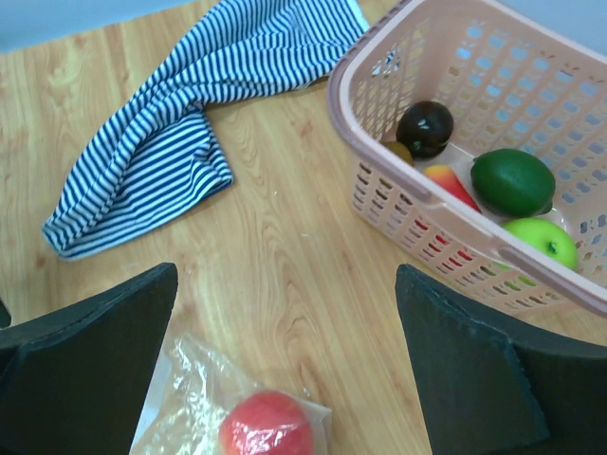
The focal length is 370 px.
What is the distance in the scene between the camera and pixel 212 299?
0.400 meters

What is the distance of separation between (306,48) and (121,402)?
49.6cm

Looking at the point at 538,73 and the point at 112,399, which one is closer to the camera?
the point at 112,399

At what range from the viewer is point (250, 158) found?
46.4 centimetres

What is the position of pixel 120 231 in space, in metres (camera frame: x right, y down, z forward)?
(-0.208, 0.008, 0.424)

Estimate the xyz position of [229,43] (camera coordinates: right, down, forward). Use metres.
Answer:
(-0.098, -0.249, 0.503)

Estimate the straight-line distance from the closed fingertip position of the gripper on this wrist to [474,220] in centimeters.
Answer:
16.1

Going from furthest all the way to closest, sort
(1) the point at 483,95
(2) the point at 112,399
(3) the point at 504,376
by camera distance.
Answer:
1. (1) the point at 483,95
2. (2) the point at 112,399
3. (3) the point at 504,376

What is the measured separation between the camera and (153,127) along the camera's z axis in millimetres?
424

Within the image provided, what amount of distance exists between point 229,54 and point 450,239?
0.357 m

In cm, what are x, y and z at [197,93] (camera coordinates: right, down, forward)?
(-12.5, -16.0, 44.7)

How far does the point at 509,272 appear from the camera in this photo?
0.285m

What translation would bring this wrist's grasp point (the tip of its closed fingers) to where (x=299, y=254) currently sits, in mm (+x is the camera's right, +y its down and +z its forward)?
(5, 14, 268)

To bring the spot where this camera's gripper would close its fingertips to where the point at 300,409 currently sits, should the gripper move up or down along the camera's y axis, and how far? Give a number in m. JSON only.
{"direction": "down", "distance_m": 0.136}

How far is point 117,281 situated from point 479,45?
44.8 centimetres

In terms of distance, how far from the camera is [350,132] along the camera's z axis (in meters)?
0.273

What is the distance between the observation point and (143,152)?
1.413ft

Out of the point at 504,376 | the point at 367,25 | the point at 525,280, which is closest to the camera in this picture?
the point at 504,376

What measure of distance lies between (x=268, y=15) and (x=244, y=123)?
187 millimetres

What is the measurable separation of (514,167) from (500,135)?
0.050 metres

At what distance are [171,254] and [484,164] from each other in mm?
362

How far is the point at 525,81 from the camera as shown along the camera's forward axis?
0.349 meters

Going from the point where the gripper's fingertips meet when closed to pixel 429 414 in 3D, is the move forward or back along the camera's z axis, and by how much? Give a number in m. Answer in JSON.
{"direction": "back", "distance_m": 0.036}

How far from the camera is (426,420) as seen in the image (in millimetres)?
117

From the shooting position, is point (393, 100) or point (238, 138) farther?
point (238, 138)

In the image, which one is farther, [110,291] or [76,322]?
[110,291]

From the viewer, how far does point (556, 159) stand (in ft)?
1.268
